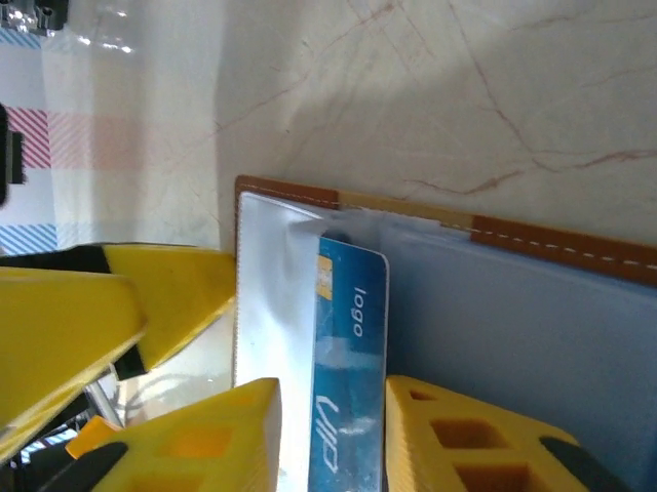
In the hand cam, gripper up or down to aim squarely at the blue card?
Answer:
up
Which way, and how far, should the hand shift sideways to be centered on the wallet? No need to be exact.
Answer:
right: 0.04 m
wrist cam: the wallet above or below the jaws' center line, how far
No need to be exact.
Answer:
up: 0.04 m
